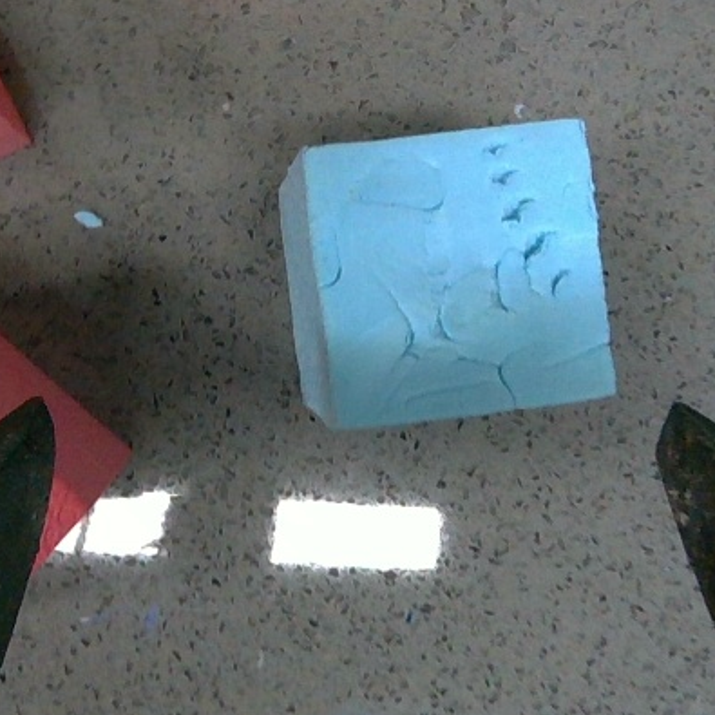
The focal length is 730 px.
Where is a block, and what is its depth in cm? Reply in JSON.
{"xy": [448, 290], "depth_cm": 14.5}
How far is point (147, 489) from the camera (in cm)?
19.2
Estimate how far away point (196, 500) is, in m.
0.19
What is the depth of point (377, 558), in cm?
19.8
